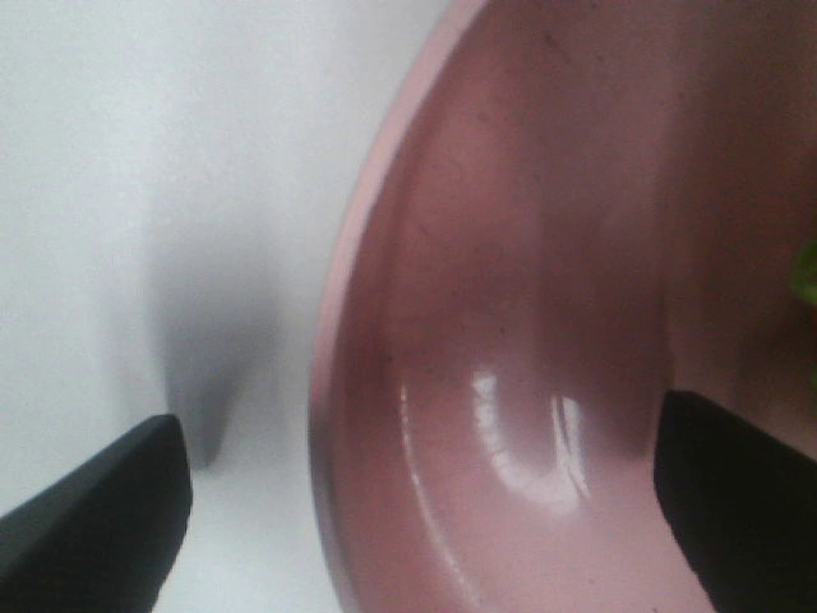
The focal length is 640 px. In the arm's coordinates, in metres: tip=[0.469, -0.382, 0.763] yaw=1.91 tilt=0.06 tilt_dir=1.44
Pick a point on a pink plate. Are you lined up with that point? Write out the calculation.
Pink plate: pixel (511, 256)
Spot straight below the gripper: (410, 446)
Offset right in the image ~ 0.018 m
Offset up in the image ~ 0.036 m
Image right, in the arm's axes = (cos(yaw), sin(yaw)) = (cos(1.91), sin(1.91)) = (-0.333, 0.943)
Image up, in the arm's axes = (-sin(yaw), cos(yaw)) = (-0.943, -0.333)
Move = offset right * image right + offset up * image up = 0.018 * (-0.333, 0.943) + 0.036 * (-0.943, -0.333) = (-0.040, 0.005) m
New position = tip + move = (0.469, -0.382) + (-0.040, 0.005) = (0.429, -0.377) m
Distance to move = sqrt((-0.040)**2 + 0.005**2) = 0.040 m
Lined up (within 0.02 m)? 0.040 >= 0.02, so no
